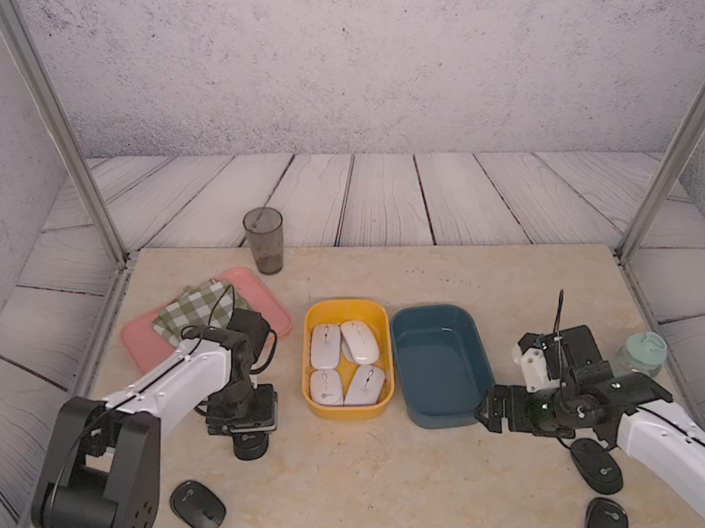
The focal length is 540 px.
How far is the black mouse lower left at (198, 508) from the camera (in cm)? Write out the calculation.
Edge pixels: (177, 488), (219, 527)
Real size: about 9.1 cm
Size in the image = sqrt((219 - 177)^2 + (527 - 488)^2) = 57 px
Distance = focal length * real size / size in the image = 540 * 9.1 / 57 = 86.2 cm
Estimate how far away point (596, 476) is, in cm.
87.1
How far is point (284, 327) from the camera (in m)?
1.096
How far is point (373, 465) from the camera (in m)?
0.912
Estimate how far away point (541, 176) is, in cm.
112.8
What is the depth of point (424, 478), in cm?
89.8
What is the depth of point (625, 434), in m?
0.569
